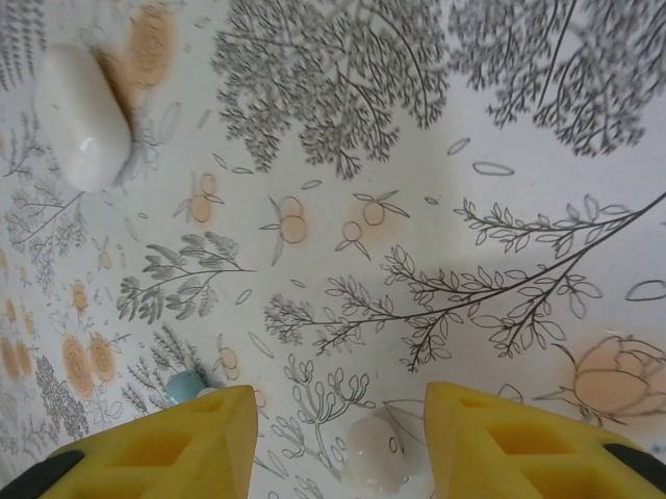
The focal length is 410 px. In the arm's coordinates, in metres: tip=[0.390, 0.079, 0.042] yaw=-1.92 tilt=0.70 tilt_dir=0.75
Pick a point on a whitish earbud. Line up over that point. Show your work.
Whitish earbud: at (374, 460)
Spot straight below the gripper: (398, 363)
Gap right in the image ~ -0.003 m
Gap up in the image ~ -0.027 m
Image right, in the arm's axes = (cos(yaw), sin(yaw)) = (cos(-1.92), sin(-1.92)) = (-0.342, -0.940)
Image up, in the arm's axes = (-sin(yaw), cos(yaw)) = (0.940, -0.342)
Move = gap right * image right + gap up * image up = -0.003 * (-0.342, -0.940) + (-0.027) * (0.940, -0.342) = (-0.024, 0.012) m
Goal = tip + move = (0.390, 0.079) + (-0.024, 0.012) = (0.366, 0.091) m
Distance to move = sqrt((-0.024)**2 + 0.012**2) = 0.027 m
Already lined up (within 0.02 m)? 0.027 >= 0.02, so no
